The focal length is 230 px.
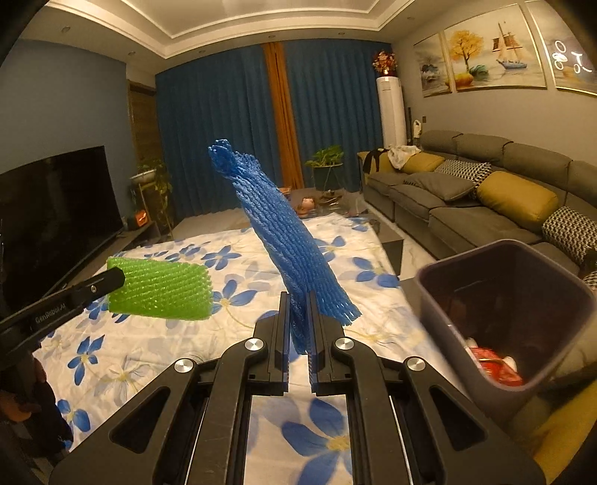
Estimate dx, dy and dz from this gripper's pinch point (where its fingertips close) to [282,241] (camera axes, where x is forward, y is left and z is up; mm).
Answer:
(10, 10, 38)

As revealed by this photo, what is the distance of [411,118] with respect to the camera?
8.909 feet

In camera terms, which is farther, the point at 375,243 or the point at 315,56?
the point at 315,56

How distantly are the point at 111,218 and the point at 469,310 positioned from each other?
92.19 inches

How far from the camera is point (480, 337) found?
1.041ft

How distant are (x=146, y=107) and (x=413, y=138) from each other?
12.656ft

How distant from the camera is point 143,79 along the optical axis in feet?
6.75

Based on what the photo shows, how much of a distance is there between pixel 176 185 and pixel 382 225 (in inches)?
124.52

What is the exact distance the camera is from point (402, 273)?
1.40 m

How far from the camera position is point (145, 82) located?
214.5cm

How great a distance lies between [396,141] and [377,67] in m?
1.18

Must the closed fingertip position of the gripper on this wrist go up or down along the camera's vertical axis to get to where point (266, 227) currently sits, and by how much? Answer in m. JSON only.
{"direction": "up", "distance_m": 0.046}

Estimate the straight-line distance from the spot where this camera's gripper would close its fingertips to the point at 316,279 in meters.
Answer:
0.02

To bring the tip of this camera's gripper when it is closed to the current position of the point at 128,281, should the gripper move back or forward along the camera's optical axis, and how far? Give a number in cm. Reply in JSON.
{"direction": "forward", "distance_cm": 3.3}

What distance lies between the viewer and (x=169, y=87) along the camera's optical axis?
2493 mm

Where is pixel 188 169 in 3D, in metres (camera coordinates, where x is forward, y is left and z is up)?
(3.069, 1.628, 1.110)

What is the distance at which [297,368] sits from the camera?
0.761ft

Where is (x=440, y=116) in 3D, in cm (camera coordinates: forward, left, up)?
(208.7, -173.6, 155.1)

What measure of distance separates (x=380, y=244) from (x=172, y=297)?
0.43 meters

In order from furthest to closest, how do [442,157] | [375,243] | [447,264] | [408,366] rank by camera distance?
1. [442,157]
2. [375,243]
3. [447,264]
4. [408,366]

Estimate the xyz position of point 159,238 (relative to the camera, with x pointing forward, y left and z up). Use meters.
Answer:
(2.055, 1.396, 0.054)

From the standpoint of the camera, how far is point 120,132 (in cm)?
179.7

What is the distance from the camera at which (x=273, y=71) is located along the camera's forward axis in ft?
8.46

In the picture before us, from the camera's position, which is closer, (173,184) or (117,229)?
(117,229)

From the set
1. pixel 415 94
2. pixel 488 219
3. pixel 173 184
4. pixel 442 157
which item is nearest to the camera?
pixel 488 219

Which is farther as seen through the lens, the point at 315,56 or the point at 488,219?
the point at 315,56

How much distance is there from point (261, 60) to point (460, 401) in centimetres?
365.2
